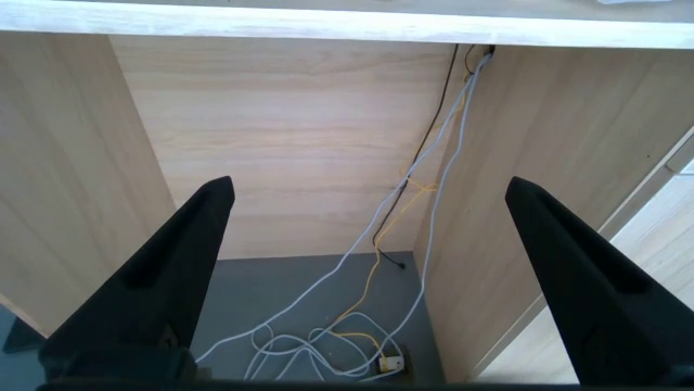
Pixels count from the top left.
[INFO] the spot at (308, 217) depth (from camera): 112.3 cm
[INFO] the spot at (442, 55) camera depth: 79.5 cm
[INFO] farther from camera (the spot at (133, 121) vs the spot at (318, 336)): the spot at (318, 336)
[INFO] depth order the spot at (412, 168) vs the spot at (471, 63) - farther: the spot at (412, 168)
